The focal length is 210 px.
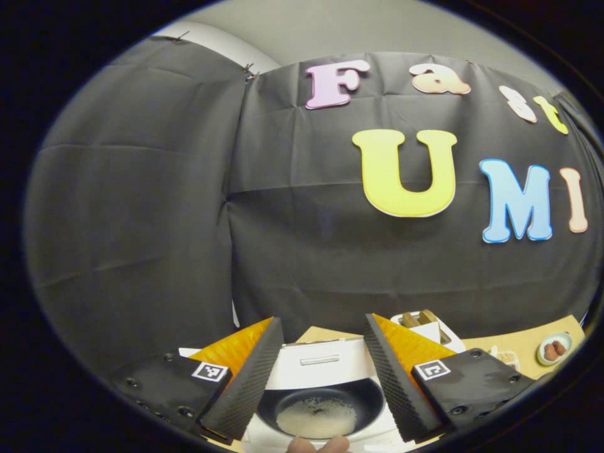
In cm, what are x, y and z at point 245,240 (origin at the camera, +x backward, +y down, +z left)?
(-77.3, 6.3, 22.4)

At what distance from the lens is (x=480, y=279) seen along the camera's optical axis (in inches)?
17.53

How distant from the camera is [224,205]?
0.799 meters

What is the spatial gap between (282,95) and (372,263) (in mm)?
931

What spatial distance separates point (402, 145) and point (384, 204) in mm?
246

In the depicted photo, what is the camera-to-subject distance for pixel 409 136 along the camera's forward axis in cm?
54.5

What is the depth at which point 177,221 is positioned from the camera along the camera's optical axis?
1.969ft

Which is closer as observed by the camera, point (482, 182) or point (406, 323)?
point (406, 323)

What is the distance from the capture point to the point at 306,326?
0.682 meters

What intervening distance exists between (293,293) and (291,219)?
0.306 meters

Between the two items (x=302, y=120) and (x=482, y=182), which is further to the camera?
(x=302, y=120)

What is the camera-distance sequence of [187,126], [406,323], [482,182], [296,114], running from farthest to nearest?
1. [296,114]
2. [187,126]
3. [482,182]
4. [406,323]

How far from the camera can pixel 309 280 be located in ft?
2.214

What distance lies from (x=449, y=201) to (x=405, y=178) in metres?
0.163

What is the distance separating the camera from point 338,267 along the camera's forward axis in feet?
2.091

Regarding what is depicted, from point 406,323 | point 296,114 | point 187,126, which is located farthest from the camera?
point 296,114

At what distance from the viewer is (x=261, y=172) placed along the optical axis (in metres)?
0.762

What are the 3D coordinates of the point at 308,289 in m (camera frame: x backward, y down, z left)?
(-0.676, 0.253, -0.020)

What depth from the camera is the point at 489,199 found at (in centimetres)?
43.0

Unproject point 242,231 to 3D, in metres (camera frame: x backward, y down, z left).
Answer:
(-0.779, 0.024, 0.238)

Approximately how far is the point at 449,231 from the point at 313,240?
1.475 feet

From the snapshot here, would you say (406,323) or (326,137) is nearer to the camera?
(406,323)

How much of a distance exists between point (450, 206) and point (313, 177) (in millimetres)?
470
